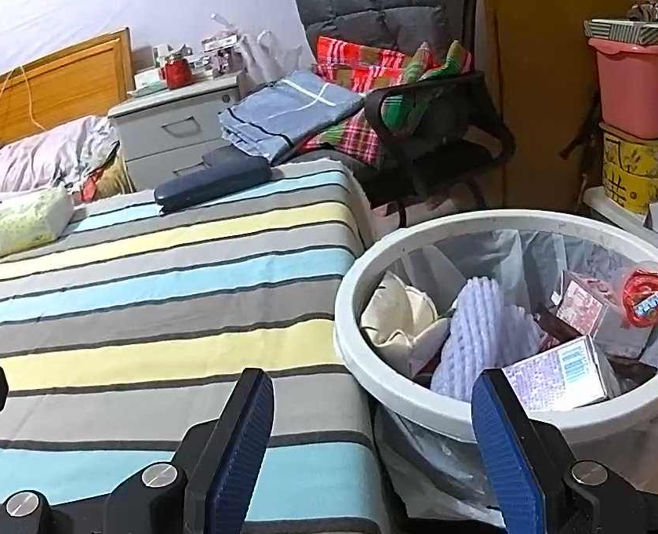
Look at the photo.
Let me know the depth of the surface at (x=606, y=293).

Approximately 12.1 in.

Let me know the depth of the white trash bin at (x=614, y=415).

Approximately 7.2 in.

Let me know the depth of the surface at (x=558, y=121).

Approximately 39.2 in.

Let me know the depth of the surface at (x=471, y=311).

Approximately 11.4 in.

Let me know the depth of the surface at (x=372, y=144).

Approximately 30.6 in.

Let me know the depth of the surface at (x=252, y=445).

Approximately 3.8 in.

